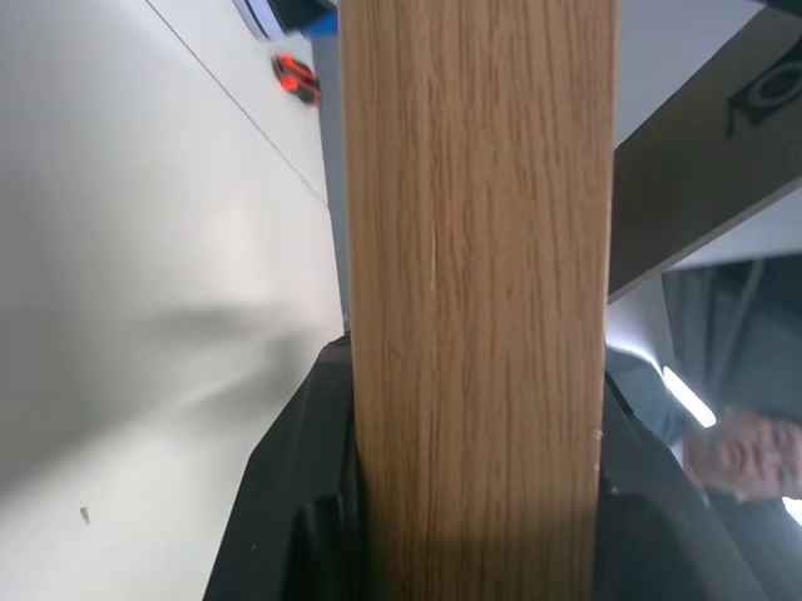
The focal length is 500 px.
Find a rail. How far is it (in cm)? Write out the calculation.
Position in the image: (476, 301)
Endpoints: (350, 300), (605, 300)
Size in the image = 605 - 350 = 255 px
Real size ~ 2.9 cm
Distance from the camera = focal length * real size / size in the image = 500 * 2.9 / 255 = 5.7 cm
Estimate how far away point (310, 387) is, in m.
0.07
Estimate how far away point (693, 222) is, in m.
0.10
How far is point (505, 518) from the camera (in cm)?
5.8
